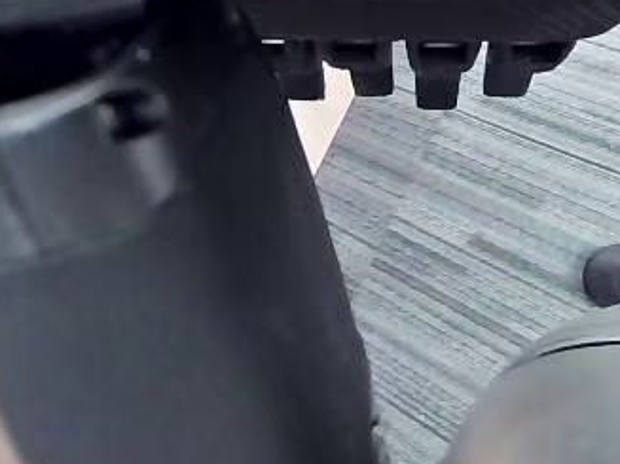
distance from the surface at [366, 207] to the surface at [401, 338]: 14.7 centimetres.
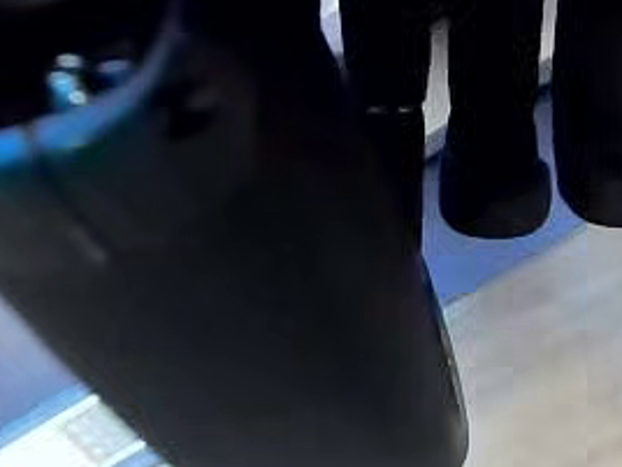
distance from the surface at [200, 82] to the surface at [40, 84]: 1.1 centimetres.
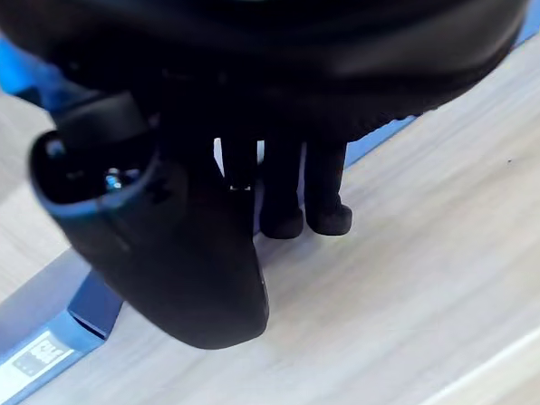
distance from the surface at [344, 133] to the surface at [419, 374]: 6.7 centimetres.
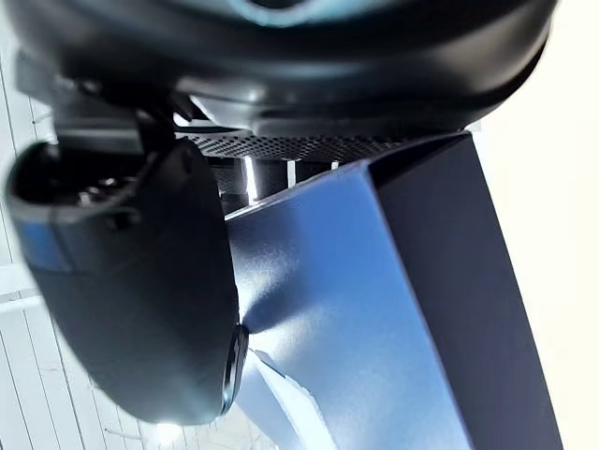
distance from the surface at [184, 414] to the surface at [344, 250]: 6.0 centimetres.
